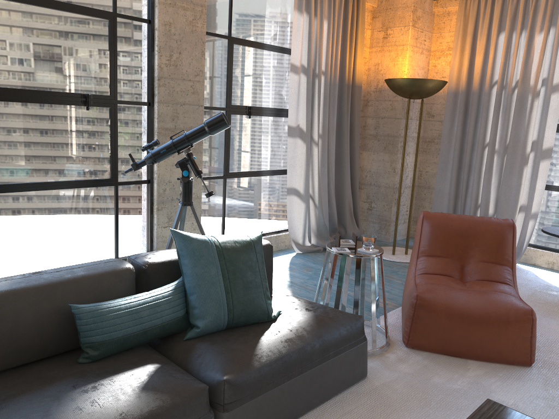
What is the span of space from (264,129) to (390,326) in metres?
2.36

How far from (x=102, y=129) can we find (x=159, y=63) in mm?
683

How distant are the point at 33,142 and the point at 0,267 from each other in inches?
34.6

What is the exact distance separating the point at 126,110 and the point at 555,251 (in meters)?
4.40

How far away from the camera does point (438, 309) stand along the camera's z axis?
2.95 meters

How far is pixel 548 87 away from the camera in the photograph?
4704mm

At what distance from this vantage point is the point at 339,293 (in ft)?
9.53

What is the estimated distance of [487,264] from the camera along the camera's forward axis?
133 inches

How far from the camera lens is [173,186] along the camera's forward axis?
407cm

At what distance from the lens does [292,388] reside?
2194 millimetres

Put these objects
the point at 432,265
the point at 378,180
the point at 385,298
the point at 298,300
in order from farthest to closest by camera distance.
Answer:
the point at 378,180, the point at 432,265, the point at 385,298, the point at 298,300

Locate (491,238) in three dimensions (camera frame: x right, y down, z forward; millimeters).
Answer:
(1484, 201, 3387)

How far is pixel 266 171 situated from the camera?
4913 mm

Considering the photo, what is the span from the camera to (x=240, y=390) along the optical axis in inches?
76.8

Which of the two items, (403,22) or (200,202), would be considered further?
(403,22)

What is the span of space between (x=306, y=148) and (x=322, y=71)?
82cm

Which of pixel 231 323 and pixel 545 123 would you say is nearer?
pixel 231 323

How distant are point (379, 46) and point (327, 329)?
13.6 ft

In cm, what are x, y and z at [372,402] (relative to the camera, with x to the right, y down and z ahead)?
(47, 97, 243)

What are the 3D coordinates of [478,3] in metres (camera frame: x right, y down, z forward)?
(2.11, -2.18, 5.13)

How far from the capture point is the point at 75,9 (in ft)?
10.9

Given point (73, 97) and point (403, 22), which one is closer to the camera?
point (73, 97)

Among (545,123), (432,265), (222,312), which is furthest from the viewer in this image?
(545,123)
